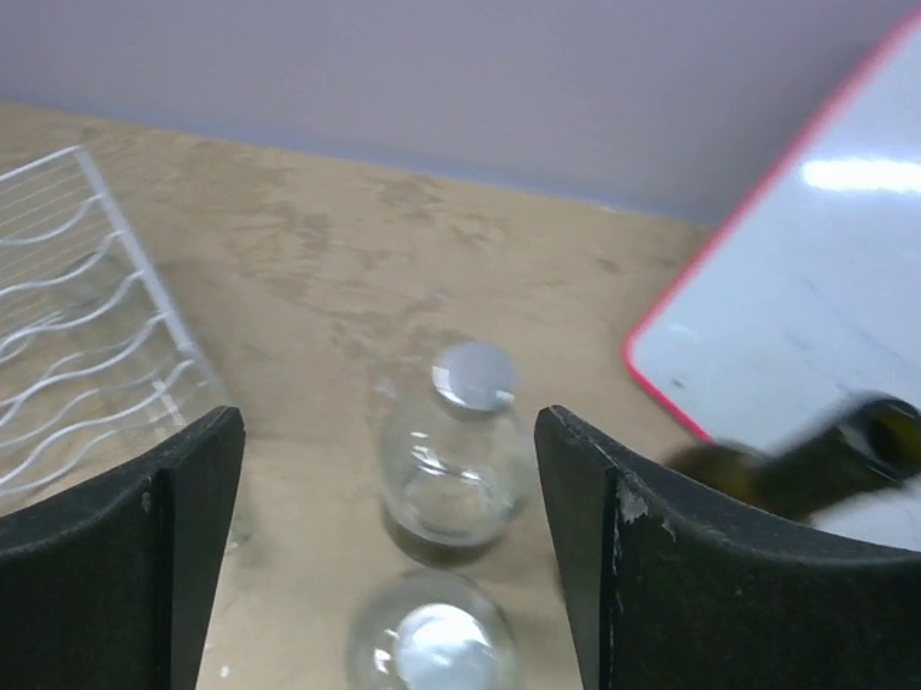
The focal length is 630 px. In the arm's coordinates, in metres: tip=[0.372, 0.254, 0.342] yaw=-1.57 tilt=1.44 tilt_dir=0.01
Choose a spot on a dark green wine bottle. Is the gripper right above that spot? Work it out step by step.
Dark green wine bottle: pixel (869, 452)
Where the gripper would land: (402, 622)
Error right in the picture ≈ 0.141 m
Error up in the picture ≈ 0.006 m
Picture right, in the arm's axes = (cos(yaw), sin(yaw)) = (cos(-1.57), sin(-1.57)) = (0.001, -1.000)
Picture up, in the arm's axes = (-sin(yaw), cos(yaw)) = (1.000, 0.001)
Move = error right × picture right + error up × picture up = 0.141 × (0.001, -1.000) + 0.006 × (1.000, 0.001) = (0.006, -0.141) m
Target = tip + move = (0.372, 0.254) + (0.006, -0.141) = (0.378, 0.113) m
Distance to move = √(0.006² + (-0.141)²) = 0.141 m
Lined up (within 0.02 m)? 0.141 ≥ 0.02, so no
